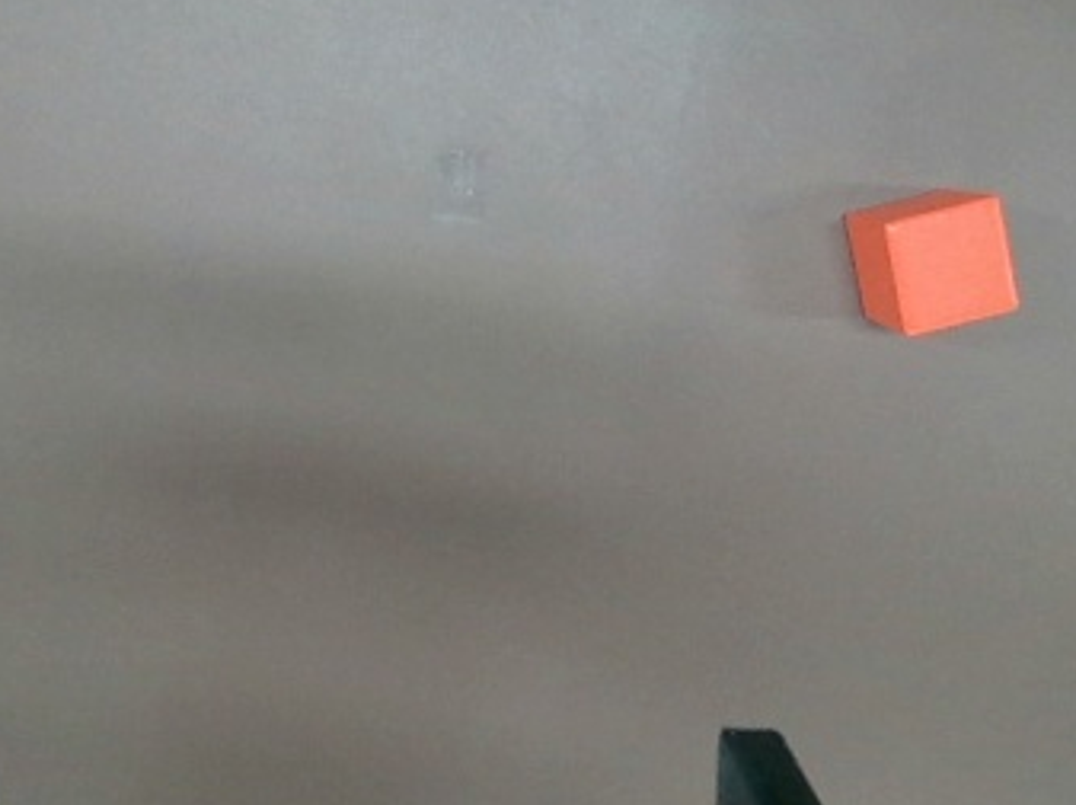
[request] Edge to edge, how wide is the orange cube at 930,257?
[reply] ~6.1 cm
